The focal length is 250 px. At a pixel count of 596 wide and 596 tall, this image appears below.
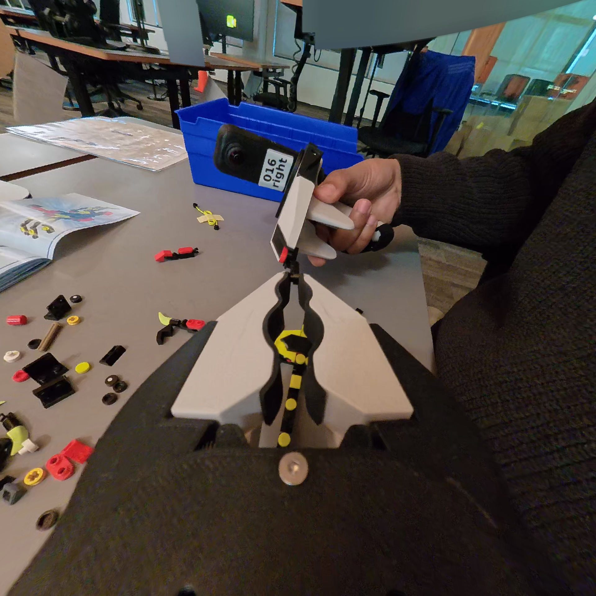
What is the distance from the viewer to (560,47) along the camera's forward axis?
348.6 centimetres

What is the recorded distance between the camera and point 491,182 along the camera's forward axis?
0.30 m

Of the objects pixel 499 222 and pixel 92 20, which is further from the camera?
pixel 92 20

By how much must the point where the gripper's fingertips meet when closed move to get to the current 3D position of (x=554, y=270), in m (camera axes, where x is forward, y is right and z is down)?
(0.023, 0.180, -0.005)

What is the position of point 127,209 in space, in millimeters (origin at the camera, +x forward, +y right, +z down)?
(341, -233, -121)

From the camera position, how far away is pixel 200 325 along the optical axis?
0.687 feet

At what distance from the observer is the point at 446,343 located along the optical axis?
0.781 ft

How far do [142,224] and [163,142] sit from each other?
348 mm

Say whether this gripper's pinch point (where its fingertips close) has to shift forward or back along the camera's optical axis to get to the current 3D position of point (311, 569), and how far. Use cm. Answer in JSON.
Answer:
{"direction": "back", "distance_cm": 11.4}

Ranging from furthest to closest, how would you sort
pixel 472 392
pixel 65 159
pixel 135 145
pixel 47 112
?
pixel 47 112 → pixel 135 145 → pixel 65 159 → pixel 472 392

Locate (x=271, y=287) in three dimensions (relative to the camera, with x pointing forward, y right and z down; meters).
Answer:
(0.117, -0.012, -0.005)

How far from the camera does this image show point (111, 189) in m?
0.37

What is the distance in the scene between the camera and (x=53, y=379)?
0.17 meters

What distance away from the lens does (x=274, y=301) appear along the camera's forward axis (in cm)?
10.6

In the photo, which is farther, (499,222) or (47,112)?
(47,112)

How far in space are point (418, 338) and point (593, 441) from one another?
150 millimetres

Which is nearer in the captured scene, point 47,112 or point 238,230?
point 238,230

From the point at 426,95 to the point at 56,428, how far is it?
2635mm

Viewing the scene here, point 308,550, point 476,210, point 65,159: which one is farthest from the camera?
point 65,159

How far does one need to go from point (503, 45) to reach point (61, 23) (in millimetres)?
5366

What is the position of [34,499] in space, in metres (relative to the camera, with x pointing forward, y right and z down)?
(0.131, -0.138, 0.106)

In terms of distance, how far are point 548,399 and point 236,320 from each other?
173 millimetres

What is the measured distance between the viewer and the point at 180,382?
72mm

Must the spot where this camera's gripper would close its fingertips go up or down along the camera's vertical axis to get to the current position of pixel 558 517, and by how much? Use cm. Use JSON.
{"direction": "down", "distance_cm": 11.6}

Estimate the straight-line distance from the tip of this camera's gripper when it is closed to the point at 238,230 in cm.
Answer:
23.1

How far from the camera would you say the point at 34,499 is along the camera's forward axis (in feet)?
0.43

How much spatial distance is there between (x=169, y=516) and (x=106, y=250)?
313 mm
